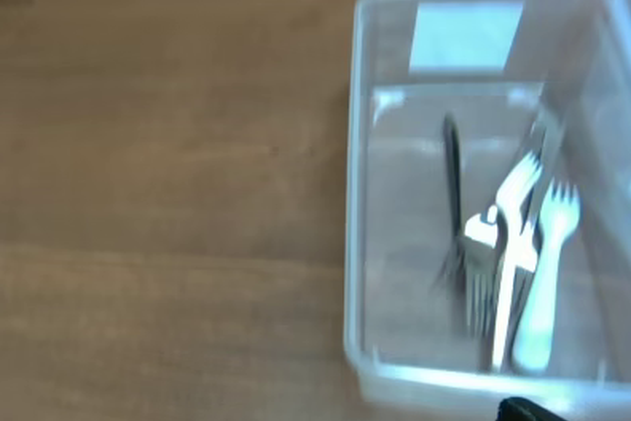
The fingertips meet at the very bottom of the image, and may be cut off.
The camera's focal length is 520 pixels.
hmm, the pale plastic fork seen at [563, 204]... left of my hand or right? right
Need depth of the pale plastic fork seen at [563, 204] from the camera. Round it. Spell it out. thirty-eight centimetres
